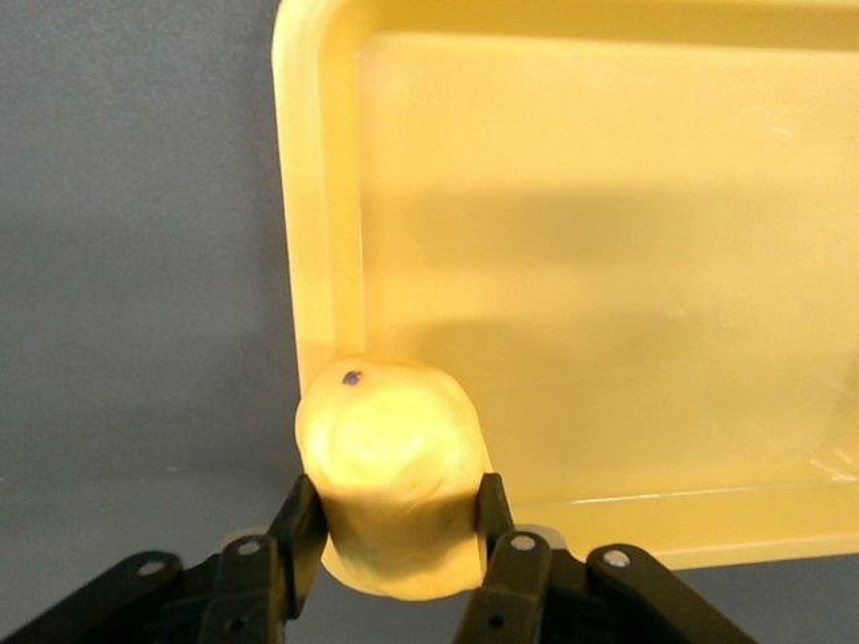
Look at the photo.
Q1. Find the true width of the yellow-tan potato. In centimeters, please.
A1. 4.9cm.

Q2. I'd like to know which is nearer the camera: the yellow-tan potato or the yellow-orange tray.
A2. The yellow-tan potato.

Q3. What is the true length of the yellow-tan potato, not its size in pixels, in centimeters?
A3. 7.6cm.

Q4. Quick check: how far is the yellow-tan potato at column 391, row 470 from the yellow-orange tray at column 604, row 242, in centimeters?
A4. 13.7cm.

